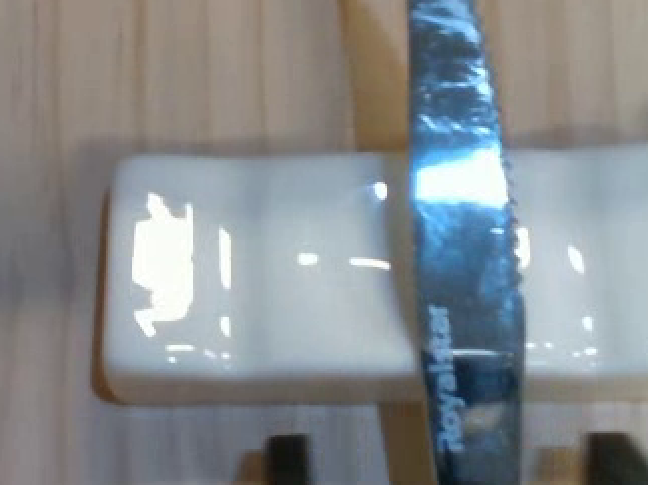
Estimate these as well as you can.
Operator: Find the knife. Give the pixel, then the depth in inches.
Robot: <466, 309>, 7.9 in
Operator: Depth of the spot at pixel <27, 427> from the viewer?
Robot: around 8.7 in
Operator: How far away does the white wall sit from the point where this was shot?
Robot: not in the image
